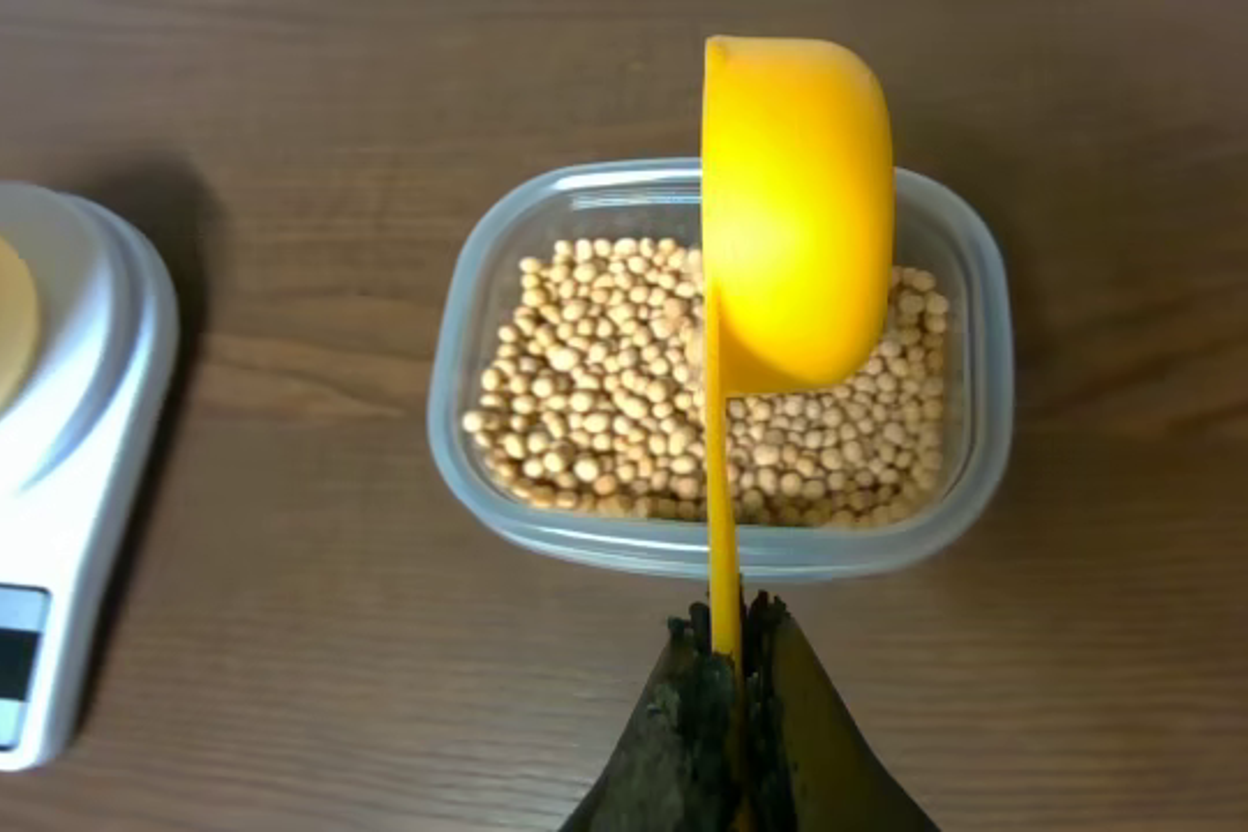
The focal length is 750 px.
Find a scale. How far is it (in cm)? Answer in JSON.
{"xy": [77, 285], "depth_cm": 28.4}
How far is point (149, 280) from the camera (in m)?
0.300
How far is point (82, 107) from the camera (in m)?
0.364
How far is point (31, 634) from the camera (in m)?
0.263
